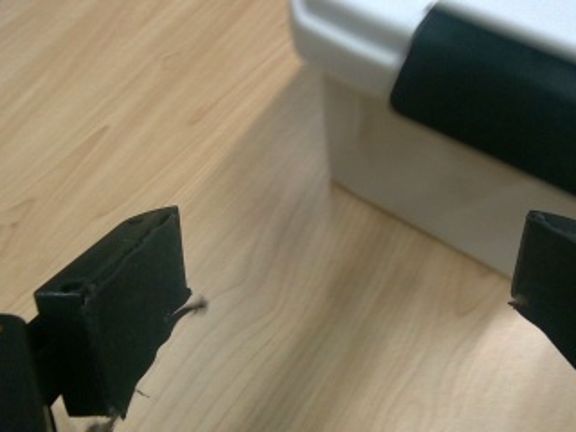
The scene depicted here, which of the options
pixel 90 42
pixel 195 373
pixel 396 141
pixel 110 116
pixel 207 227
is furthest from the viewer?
pixel 90 42

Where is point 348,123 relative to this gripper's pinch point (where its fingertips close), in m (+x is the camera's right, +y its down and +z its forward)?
(0.012, -0.052, 0.075)

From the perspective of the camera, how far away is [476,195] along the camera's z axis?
17.1cm

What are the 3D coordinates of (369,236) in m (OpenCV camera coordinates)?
(0.052, 0.013, 0.243)

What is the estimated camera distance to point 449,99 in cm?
11.1

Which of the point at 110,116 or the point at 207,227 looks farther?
the point at 110,116

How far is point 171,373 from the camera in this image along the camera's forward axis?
0.224 meters

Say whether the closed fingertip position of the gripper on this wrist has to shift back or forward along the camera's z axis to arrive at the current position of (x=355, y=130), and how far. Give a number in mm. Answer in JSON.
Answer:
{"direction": "forward", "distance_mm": 76}

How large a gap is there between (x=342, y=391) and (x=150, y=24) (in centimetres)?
33.1

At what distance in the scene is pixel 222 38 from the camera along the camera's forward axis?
330 mm

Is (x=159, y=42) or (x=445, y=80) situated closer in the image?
(x=445, y=80)

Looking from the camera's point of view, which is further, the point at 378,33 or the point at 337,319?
the point at 337,319

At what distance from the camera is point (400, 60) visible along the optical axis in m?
0.122

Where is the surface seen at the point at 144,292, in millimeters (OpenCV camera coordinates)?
(-29, 15, 81)

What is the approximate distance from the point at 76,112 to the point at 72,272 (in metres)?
0.290

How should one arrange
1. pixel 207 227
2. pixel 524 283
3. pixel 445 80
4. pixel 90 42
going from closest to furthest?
pixel 524 283 < pixel 445 80 < pixel 207 227 < pixel 90 42

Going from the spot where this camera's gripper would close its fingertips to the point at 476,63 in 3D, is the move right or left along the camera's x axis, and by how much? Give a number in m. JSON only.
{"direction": "right", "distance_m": 0.036}

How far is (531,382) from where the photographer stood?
0.198 m

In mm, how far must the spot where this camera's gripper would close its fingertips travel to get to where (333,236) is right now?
134

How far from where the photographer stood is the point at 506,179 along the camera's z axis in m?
0.149

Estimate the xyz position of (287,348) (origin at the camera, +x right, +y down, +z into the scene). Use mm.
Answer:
(0, 75, 222)

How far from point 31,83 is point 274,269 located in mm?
262

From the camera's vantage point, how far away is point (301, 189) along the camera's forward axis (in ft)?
0.861

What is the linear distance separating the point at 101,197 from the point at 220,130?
0.094 m

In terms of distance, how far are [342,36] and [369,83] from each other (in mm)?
18

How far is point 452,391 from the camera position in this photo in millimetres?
201

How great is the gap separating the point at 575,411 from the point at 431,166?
14.9 cm
